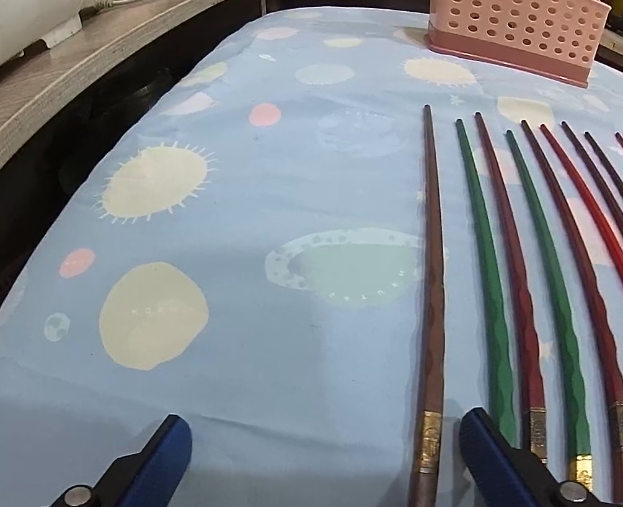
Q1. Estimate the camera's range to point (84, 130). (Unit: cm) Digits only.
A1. 46.5

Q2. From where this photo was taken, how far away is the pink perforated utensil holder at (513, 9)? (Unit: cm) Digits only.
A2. 27.3

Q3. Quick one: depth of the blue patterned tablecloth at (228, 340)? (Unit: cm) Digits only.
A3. 13.3

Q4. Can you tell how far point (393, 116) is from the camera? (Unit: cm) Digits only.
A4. 23.0

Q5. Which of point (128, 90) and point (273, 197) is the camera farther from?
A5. point (128, 90)

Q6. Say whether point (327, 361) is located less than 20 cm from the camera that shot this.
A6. Yes

